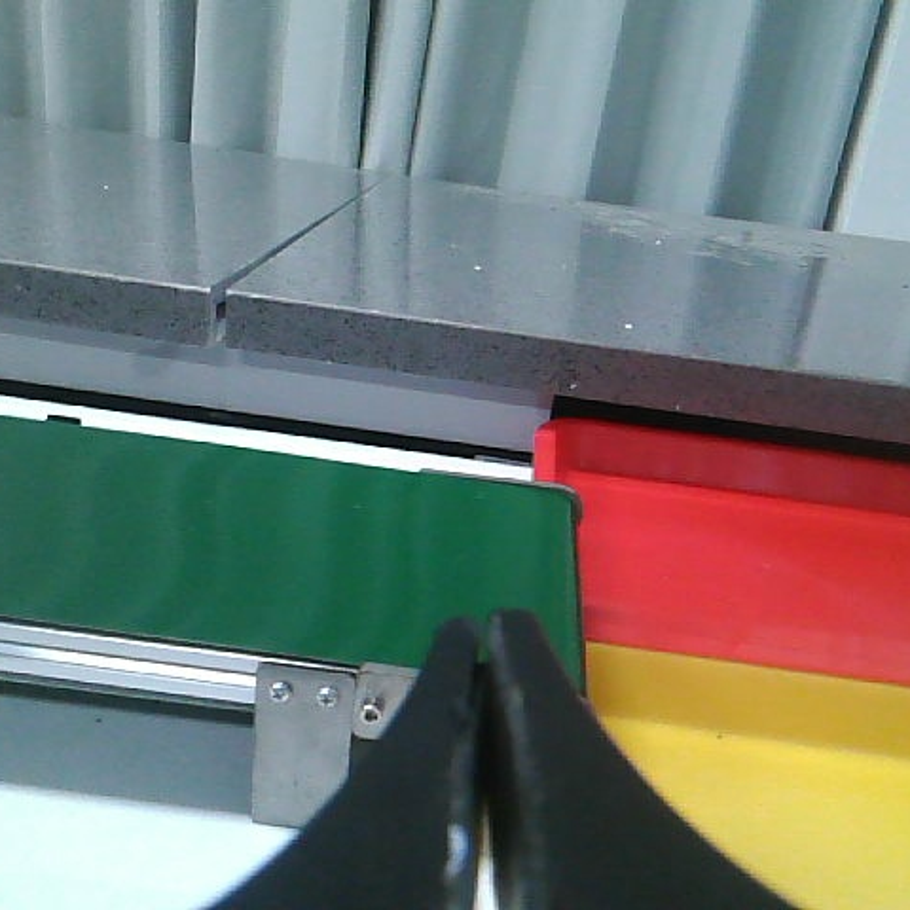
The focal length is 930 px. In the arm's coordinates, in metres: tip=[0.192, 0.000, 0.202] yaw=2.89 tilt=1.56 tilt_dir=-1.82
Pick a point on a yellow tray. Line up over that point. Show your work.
Yellow tray: at (869, 761)
Going straight down, the gripper lands: below the picture
Gap right in the picture ≈ 0.171 m
Gap up in the picture ≈ 0.224 m
Picture right, in the arm's axes = (cos(yaw), sin(yaw)) = (cos(2.89), sin(2.89)) = (-0.969, 0.249)
Picture up, in the arm's axes = (-sin(yaw), cos(yaw)) = (-0.249, -0.969)
Move = gap right × picture right + gap up × picture up = 0.171 × (-0.969, 0.249) + 0.224 × (-0.249, -0.969) = (-0.221, -0.174) m
Target = tip + move = (0.192, 0.000) + (-0.221, -0.174) = (-0.029, -0.174) m
Distance to move = √((-0.221)² + (-0.174)²) = 0.281 m
Lined up before moving (within 0.02 m)? 0.281 ≥ 0.02, so no
